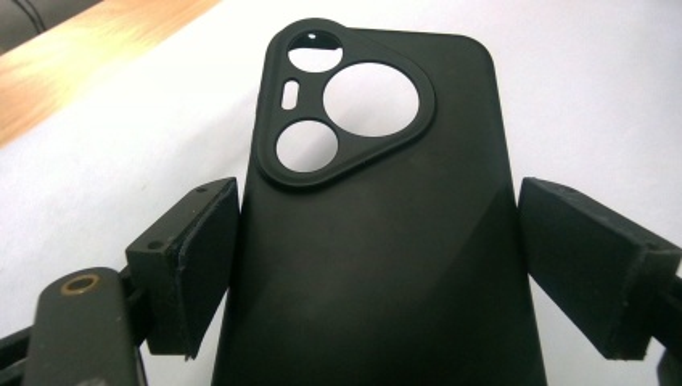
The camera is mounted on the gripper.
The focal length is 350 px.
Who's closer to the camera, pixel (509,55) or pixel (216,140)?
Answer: pixel (216,140)
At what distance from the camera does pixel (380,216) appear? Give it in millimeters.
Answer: 93
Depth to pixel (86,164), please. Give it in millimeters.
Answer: 163
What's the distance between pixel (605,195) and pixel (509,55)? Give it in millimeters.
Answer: 101
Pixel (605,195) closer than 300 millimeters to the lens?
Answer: Yes.
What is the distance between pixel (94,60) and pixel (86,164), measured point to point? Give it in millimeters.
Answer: 110
